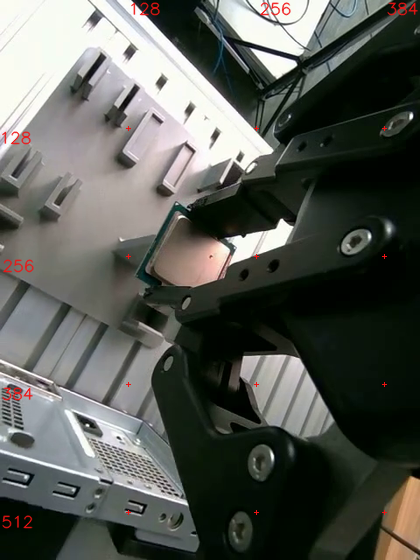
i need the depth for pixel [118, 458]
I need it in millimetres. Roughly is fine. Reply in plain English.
The camera is 248 millimeters from pixel [118, 458].
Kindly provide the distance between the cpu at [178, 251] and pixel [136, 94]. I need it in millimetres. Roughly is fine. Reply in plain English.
They're about 234 millimeters apart.
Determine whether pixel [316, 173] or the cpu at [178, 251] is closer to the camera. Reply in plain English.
Pixel [316, 173] is nearer the lens.
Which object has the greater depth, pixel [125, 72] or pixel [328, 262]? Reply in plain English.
Pixel [125, 72], by depth.
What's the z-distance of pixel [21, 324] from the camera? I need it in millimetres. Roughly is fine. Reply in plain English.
That's 296 millimeters.
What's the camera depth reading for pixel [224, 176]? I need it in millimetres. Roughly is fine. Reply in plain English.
Its depth is about 350 millimeters.
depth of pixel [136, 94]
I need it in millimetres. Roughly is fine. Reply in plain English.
Approximately 316 millimeters.
